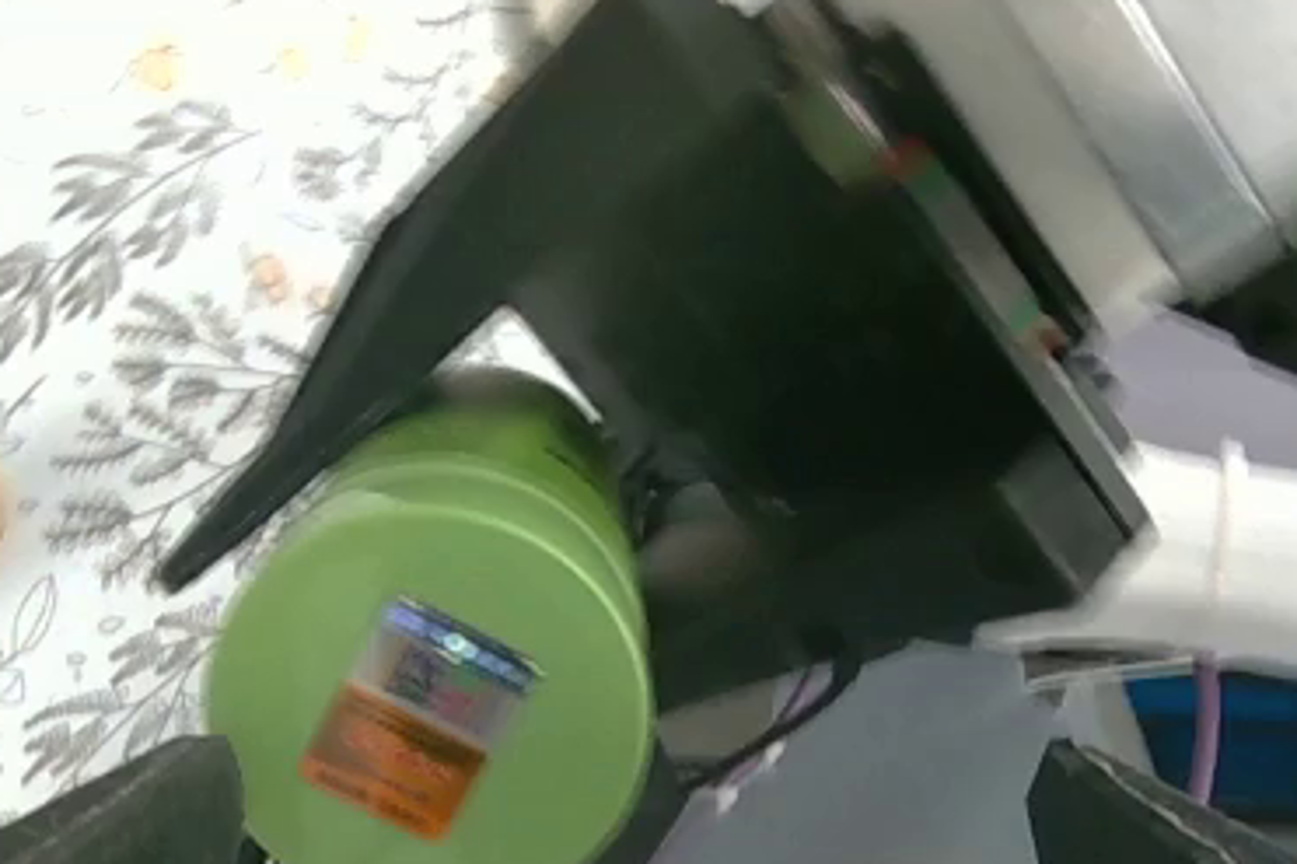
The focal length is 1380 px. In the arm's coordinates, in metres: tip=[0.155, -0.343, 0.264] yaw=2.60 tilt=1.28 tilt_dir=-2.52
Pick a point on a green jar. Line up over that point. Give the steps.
Green jar: pixel (431, 666)
Where the gripper would land: (593, 775)
Error right in the picture ≈ -0.017 m
Error up in the picture ≈ 0.011 m
Picture right, in the arm's axes = (cos(yaw), sin(yaw)) = (cos(2.60), sin(2.60)) = (-0.857, 0.516)
Picture up, in the arm's axes = (-sin(yaw), cos(yaw)) = (-0.516, -0.857)
Move = error right * picture right + error up * picture up = -0.017 * (-0.857, 0.516) + 0.011 * (-0.516, -0.857) = (0.009, -0.018) m
Target = tip + move = (0.155, -0.343) + (0.009, -0.018) = (0.164, -0.361) m
Distance to move = sqrt(0.009^2 + (-0.018)^2) = 0.02012 m
Lined up to begin with (within 0.02 m)? 0.02012 >= 0.02, so no
